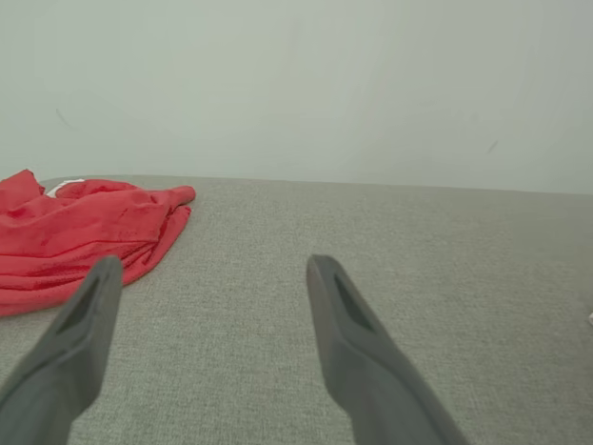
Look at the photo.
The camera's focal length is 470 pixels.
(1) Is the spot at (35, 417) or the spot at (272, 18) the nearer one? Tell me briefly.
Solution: The spot at (35, 417), it seems.
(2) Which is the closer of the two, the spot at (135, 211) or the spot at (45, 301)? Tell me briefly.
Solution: the spot at (45, 301)
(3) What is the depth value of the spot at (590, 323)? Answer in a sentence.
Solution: The spot at (590, 323) sits about 11.7 in away.
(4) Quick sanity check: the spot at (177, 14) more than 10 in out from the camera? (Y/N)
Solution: Y
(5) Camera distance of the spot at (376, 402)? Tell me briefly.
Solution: Somewhere near 3.0 in.
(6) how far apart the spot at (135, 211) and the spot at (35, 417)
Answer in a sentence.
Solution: It's about 10.6 in.
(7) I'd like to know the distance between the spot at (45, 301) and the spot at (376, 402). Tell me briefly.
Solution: roughly 9.8 in
